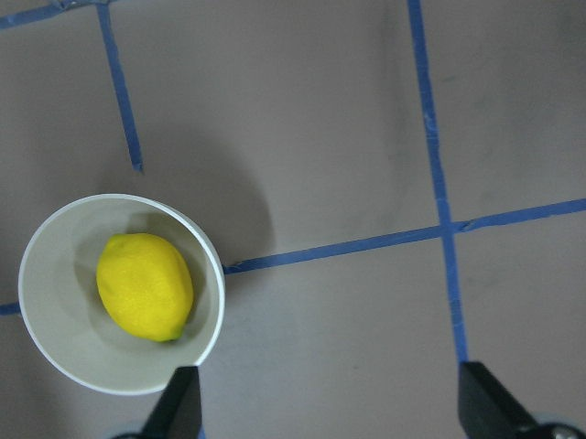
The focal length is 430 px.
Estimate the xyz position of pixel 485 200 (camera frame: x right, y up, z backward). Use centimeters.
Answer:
(15.7, 1.5, -34.9)

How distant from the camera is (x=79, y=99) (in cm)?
35.2

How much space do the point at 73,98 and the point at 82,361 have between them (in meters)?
0.213

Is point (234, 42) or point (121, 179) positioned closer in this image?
point (234, 42)

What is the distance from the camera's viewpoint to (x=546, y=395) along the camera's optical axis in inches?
14.72

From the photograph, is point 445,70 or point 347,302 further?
point 347,302

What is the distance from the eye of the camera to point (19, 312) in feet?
1.280

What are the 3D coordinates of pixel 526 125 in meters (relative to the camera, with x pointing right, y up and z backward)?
(0.184, 0.075, -0.338)

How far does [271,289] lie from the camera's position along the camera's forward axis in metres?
0.370

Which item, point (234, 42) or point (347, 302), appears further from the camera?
point (347, 302)

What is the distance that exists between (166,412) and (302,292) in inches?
10.13

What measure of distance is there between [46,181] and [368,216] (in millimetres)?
278

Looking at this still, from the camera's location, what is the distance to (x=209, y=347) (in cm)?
30.4

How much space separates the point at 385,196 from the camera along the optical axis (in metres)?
0.353

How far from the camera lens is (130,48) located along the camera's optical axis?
0.344 metres

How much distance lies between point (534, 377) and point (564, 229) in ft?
0.436

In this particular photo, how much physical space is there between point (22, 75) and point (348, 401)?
39.6 cm

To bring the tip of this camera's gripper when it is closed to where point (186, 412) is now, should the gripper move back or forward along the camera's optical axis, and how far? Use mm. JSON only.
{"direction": "back", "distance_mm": 32}

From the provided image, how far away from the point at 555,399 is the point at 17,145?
1.696ft

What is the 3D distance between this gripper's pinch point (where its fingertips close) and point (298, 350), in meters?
0.226

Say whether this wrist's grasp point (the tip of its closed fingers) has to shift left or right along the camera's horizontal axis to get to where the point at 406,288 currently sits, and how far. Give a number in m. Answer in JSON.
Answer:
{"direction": "right", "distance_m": 0.083}

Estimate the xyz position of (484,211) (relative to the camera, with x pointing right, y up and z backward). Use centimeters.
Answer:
(15.6, 0.6, -35.1)

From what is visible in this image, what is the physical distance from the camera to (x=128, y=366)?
1.104 ft

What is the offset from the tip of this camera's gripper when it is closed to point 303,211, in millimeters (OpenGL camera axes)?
(-5, 64, -198)

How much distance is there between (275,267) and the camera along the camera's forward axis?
0.367m
